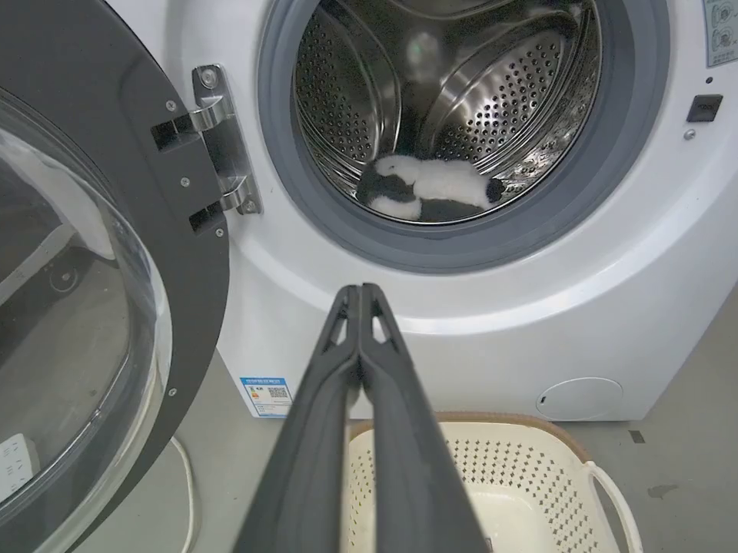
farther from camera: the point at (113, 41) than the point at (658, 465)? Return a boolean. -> false
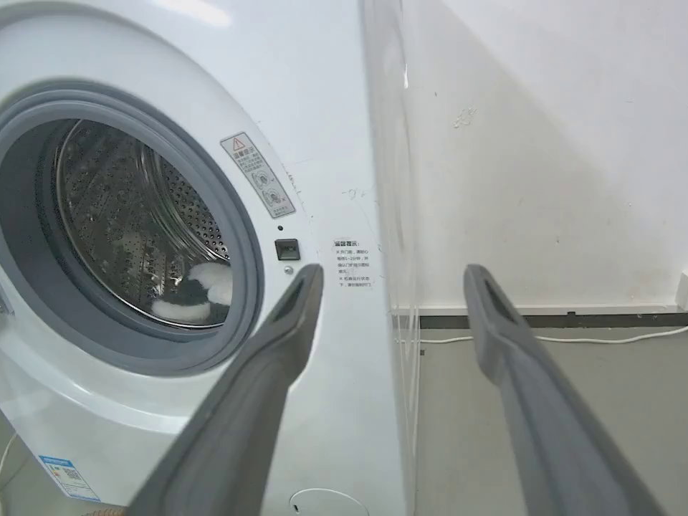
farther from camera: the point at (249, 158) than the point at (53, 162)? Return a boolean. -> false
